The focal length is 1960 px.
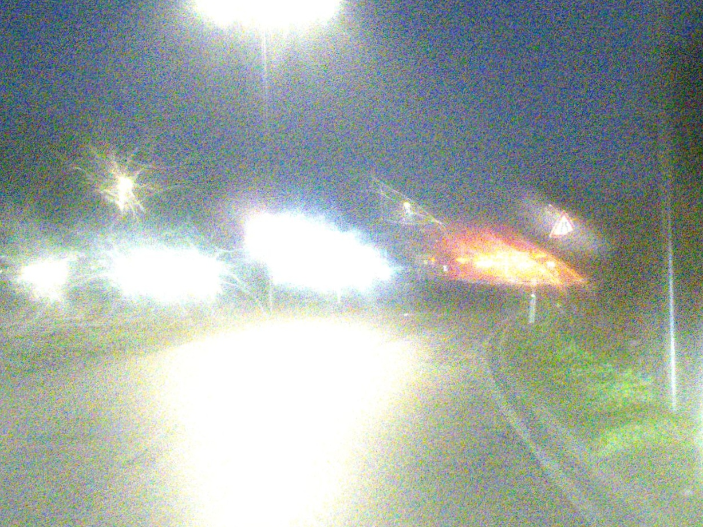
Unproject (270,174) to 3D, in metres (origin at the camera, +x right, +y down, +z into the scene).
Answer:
(-2.21, -2.40, 53.42)

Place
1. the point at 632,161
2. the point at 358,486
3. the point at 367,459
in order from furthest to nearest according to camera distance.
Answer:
1. the point at 632,161
2. the point at 367,459
3. the point at 358,486

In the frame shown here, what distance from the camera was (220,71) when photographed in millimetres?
53223

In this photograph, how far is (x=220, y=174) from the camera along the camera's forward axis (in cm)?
5322

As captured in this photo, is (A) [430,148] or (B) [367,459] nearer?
(B) [367,459]

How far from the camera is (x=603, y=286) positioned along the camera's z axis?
52.9 metres

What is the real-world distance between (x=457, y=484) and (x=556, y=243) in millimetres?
39572

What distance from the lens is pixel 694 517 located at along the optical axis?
1099 cm

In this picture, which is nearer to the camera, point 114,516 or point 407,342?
point 114,516

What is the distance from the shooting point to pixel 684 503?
11.5 metres

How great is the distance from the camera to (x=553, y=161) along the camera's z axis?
53.0 meters

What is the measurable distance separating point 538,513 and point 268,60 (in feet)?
137

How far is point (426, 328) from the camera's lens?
175 feet

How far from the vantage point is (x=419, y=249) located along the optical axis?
53365mm

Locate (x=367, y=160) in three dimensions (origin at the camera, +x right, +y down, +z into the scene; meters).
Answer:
(0.42, -2.79, 53.36)

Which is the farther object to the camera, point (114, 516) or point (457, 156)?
point (457, 156)

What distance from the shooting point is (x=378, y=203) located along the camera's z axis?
53.4m

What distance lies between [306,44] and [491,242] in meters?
7.29

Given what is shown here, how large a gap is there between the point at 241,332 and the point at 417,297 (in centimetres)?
487

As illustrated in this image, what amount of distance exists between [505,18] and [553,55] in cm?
164

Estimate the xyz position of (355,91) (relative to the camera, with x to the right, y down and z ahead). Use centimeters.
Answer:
(12, -463, 5325)

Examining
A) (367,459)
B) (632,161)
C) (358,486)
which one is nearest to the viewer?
(358,486)

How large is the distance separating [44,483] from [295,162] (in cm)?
3992
